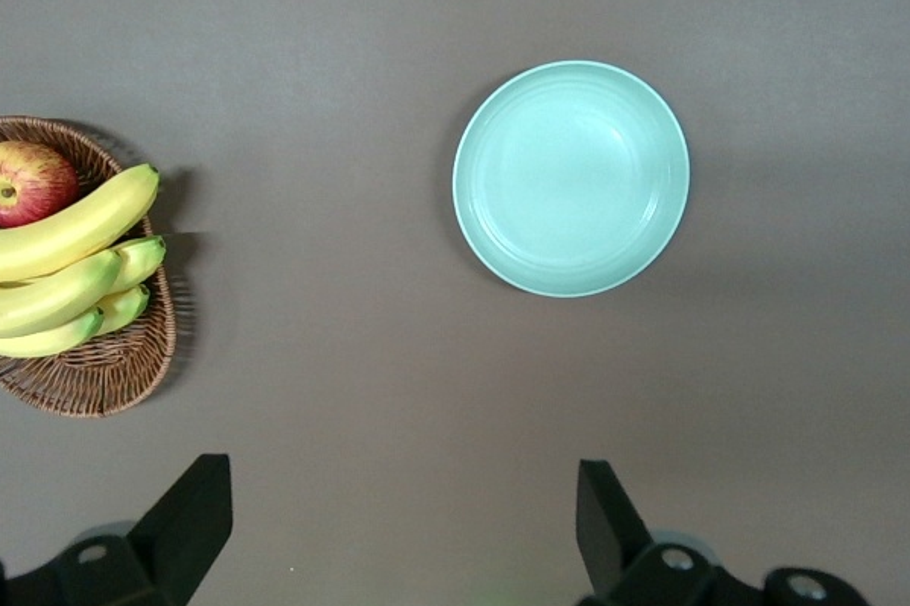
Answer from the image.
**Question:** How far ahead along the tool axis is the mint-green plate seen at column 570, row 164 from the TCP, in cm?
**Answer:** 35.7 cm.

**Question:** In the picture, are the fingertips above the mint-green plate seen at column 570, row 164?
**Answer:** No.

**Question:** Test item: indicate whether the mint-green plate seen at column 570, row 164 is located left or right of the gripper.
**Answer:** Should be right.

